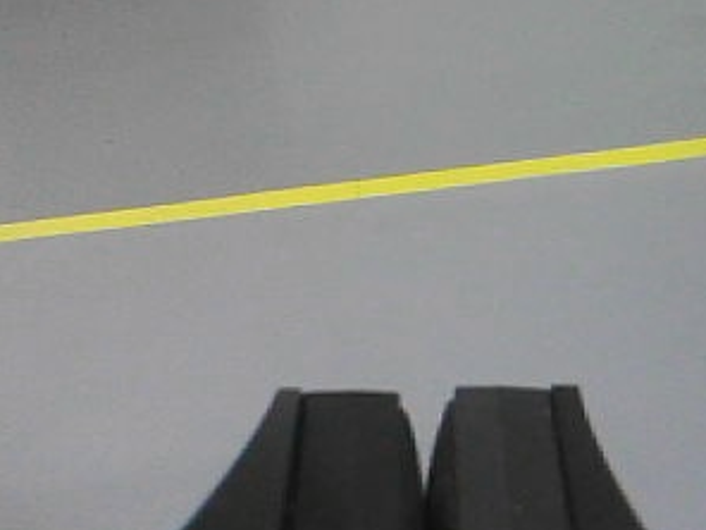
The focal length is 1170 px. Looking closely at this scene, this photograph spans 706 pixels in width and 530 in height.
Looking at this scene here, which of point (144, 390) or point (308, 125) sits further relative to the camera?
point (308, 125)

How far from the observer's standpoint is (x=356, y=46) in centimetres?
226.5

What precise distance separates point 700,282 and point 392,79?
801 mm

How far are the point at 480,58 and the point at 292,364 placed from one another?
0.861 m

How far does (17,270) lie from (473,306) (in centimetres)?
70.1

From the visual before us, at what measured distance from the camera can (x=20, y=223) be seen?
191.9cm

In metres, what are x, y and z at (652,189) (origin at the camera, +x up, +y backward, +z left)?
(0.110, -1.710, -0.440)

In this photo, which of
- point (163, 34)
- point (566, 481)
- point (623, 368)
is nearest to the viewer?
point (566, 481)

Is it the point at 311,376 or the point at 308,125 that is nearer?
the point at 311,376

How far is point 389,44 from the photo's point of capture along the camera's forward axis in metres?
2.253

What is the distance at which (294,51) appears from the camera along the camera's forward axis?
2286 millimetres

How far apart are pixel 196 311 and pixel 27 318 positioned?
24.4 cm

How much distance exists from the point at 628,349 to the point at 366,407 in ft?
4.441

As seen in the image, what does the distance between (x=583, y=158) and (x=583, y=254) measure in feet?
0.840

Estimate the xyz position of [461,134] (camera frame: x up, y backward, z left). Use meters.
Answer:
(0.215, -1.935, -0.179)

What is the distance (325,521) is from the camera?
107 millimetres

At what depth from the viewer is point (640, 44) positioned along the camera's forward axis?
2096 millimetres

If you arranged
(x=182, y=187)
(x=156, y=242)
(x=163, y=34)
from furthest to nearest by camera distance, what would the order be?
(x=163, y=34) → (x=182, y=187) → (x=156, y=242)

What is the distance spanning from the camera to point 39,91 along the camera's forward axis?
231.5 cm

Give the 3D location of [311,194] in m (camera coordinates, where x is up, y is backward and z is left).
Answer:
(0.111, -1.852, 0.065)

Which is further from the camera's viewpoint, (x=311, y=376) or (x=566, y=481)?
(x=311, y=376)

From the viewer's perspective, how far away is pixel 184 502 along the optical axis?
135.6 centimetres

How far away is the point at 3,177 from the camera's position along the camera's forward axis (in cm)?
205.0
